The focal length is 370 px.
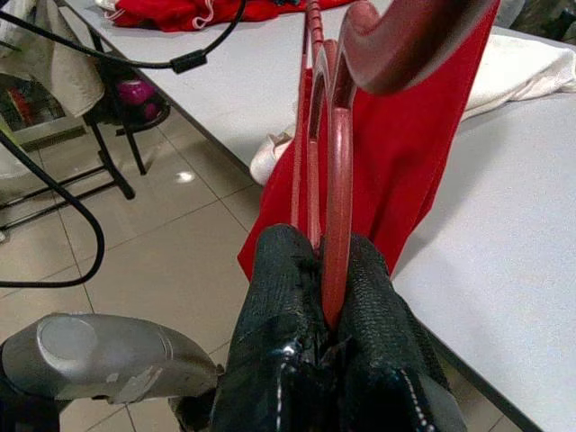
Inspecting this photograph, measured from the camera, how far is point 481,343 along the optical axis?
0.263 metres

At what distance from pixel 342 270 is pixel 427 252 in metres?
0.283

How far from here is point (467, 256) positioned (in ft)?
1.049

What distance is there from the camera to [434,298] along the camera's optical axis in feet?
0.949

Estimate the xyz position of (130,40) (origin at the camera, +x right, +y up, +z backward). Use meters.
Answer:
(-0.324, 0.354, -0.737)

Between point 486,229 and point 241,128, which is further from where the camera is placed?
point 241,128

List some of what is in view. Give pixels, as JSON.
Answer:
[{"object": "hanger", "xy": [337, 180]}]

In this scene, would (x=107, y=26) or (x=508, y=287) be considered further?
(x=107, y=26)

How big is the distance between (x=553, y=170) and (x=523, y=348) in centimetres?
24.1

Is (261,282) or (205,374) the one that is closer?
(261,282)

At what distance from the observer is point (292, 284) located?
0.212 feet

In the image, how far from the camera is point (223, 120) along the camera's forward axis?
499mm

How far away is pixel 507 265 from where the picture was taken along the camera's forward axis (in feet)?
1.021

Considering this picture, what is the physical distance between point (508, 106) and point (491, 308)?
34.9 cm

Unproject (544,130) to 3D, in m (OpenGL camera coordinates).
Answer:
(0.325, 0.105, -0.461)

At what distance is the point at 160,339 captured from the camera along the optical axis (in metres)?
0.441

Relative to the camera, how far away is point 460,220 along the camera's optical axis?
0.350 m

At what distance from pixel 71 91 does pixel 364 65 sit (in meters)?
1.438
